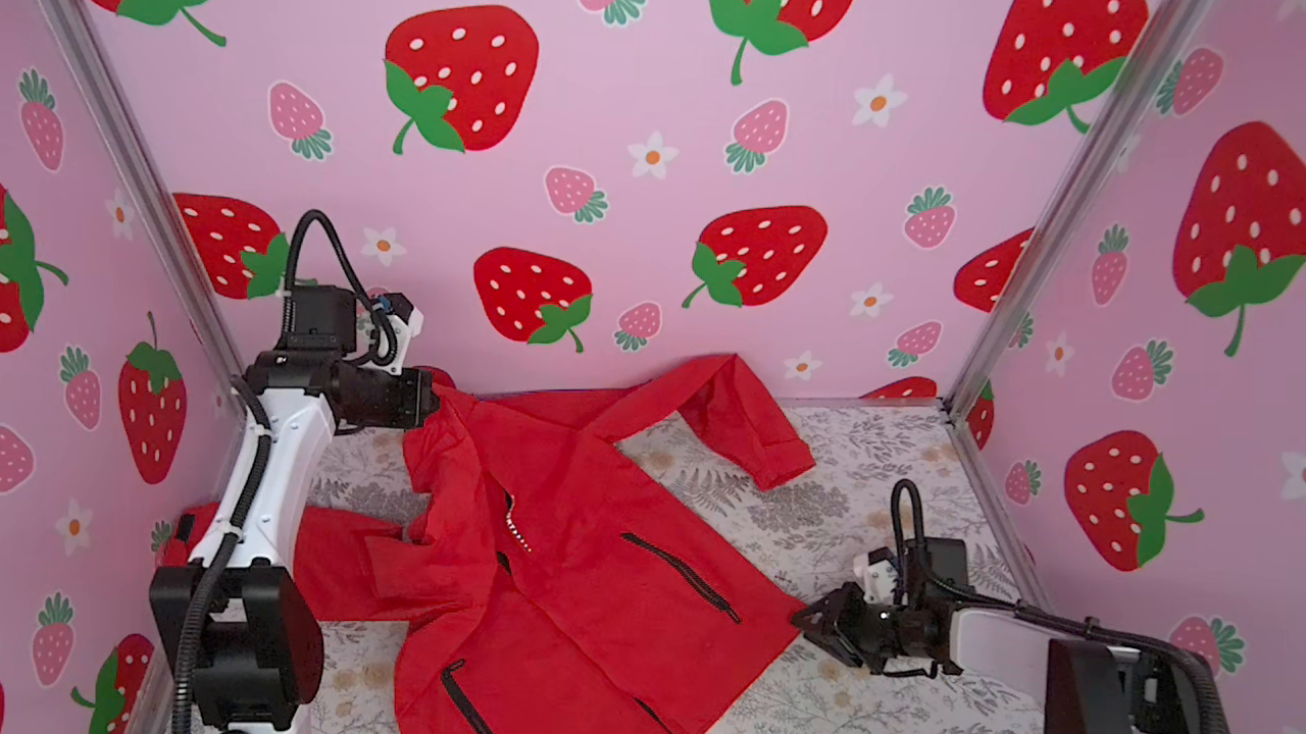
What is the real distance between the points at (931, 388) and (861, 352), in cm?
17.3
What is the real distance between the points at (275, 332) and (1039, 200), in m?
1.108
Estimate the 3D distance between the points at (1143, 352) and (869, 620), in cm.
45.2
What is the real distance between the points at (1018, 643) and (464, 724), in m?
0.585
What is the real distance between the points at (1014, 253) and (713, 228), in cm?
43.7
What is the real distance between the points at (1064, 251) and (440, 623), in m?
0.970
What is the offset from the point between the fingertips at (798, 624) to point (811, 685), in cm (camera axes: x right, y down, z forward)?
0.9, 7.1, -2.4
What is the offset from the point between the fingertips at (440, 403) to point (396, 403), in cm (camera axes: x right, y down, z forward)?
-2.9, 1.0, -10.6
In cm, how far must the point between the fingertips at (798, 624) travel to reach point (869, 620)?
12.4
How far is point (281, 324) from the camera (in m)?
0.718
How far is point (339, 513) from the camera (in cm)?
109.5
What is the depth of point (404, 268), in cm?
106.6
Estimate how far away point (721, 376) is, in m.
1.139
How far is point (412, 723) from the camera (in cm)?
86.3
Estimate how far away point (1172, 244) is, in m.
0.829
